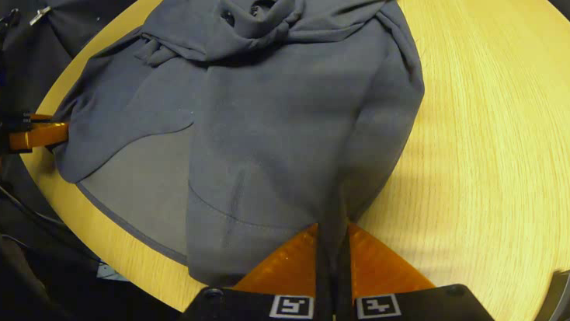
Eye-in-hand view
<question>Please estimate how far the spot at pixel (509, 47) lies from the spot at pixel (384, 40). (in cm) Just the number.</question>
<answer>17.2</answer>
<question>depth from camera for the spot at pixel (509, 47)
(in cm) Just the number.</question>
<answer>17.9</answer>
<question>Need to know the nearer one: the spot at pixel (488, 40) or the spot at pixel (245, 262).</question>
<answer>spot at pixel (245, 262)</answer>
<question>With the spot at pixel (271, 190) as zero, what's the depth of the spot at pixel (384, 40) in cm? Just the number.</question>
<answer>4.1</answer>
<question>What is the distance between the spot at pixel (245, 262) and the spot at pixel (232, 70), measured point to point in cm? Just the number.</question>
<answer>20.3</answer>
